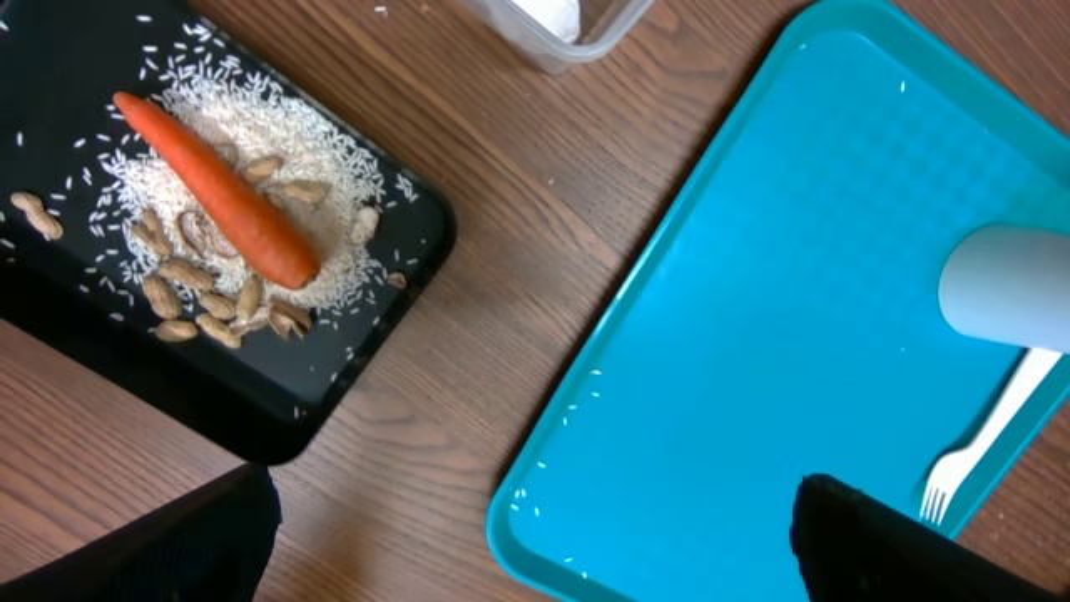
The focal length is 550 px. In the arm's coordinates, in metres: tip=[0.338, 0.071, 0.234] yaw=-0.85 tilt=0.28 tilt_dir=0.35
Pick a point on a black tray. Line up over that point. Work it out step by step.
Black tray: pixel (254, 395)
Going straight down, the gripper lands at: (497, 280)
Gap right in the picture ≈ -0.148 m
Gap up in the picture ≈ -0.070 m
Picture right, in the arm's axes = (cos(yaw), sin(yaw)) = (cos(-0.85), sin(-0.85)) = (0.660, -0.751)
Picture up, in the arm's axes = (-sin(yaw), cos(yaw)) = (0.751, 0.660)
Move = gap right × picture right + gap up × picture up = -0.148 × (0.660, -0.751) + (-0.070) × (0.751, 0.660) = (-0.150, 0.065) m
New position = tip + move = (0.338, 0.071) + (-0.150, 0.065) = (0.188, 0.136) m
Distance to move = √((-0.150)² + 0.065²) = 0.163 m
Lined up before moving (within 0.02 m)? 0.163 ≥ 0.02, so no
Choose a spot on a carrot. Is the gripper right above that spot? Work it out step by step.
Carrot: pixel (276, 251)
Going straight down, the gripper lands at: (497, 280)
Gap right in the picture ≈ -0.114 m
Gap up in the picture ≈ 0.022 m
Picture right, in the arm's axes = (cos(yaw), sin(yaw)) = (cos(-0.85), sin(-0.85)) = (0.660, -0.751)
Picture up, in the arm's axes = (-sin(yaw), cos(yaw)) = (0.751, 0.660)
Move = gap right × picture right + gap up × picture up = -0.114 × (0.660, -0.751) + 0.022 × (0.751, 0.660) = (-0.059, 0.100) m
New position = tip + move = (0.338, 0.071) + (-0.059, 0.100) = (0.279, 0.171) m
Distance to move = √((-0.059)² + 0.100²) = 0.116 m
Lined up (within 0.02 m)? 0.116 ≥ 0.02, so no
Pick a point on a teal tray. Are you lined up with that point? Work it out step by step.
Teal tray: pixel (774, 367)
Going straight down, the gripper lands at: (497, 280)
Gap right in the picture ≈ 0.179 m
Gap up in the picture ≈ -0.058 m
Picture right, in the arm's axes = (cos(yaw), sin(yaw)) = (cos(-0.85), sin(-0.85)) = (0.660, -0.751)
Picture up, in the arm's axes = (-sin(yaw), cos(yaw)) = (0.751, 0.660)
Move = gap right × picture right + gap up × picture up = 0.179 × (0.660, -0.751) + (-0.058) × (0.751, 0.660) = (0.075, -0.173) m
New position = tip + move = (0.338, 0.071) + (0.075, -0.173) = (0.413, -0.102) m
Distance to move = √(0.075² + (-0.173)²) = 0.189 m
Lined up (within 0.02 m)? 0.189 ≥ 0.02, so no
